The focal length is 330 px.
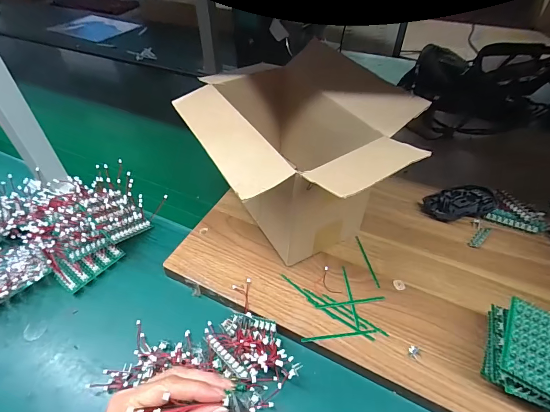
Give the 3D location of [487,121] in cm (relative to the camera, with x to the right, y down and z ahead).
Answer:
(53.0, -21.2, 85.6)

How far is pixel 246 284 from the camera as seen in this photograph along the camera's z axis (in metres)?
0.437

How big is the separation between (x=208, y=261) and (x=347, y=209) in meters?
0.205

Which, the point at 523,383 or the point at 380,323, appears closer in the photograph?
the point at 523,383

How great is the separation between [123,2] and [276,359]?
2223 mm

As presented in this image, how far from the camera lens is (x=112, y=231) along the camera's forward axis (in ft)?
1.578

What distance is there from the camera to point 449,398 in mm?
345

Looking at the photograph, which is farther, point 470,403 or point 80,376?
point 80,376

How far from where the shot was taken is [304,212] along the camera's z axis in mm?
395

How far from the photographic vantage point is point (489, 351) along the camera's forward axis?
1.184 feet

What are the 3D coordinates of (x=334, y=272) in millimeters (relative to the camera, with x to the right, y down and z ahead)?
(79, 90, 450)

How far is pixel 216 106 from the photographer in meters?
0.430

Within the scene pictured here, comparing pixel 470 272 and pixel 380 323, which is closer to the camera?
pixel 380 323

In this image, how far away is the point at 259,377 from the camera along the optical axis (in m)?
0.383

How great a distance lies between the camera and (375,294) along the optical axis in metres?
0.424

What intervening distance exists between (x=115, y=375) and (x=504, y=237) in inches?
21.32

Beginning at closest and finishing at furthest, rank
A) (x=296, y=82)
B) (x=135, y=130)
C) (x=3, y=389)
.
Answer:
(x=3, y=389) → (x=296, y=82) → (x=135, y=130)

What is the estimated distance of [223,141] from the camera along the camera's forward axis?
1.269ft

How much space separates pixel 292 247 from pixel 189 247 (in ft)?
0.511

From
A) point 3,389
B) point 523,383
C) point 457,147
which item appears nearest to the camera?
point 523,383

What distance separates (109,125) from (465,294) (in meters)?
2.026

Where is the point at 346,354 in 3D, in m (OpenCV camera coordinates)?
(0.079, 0.167, 0.377)

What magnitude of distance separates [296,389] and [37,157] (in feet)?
1.763
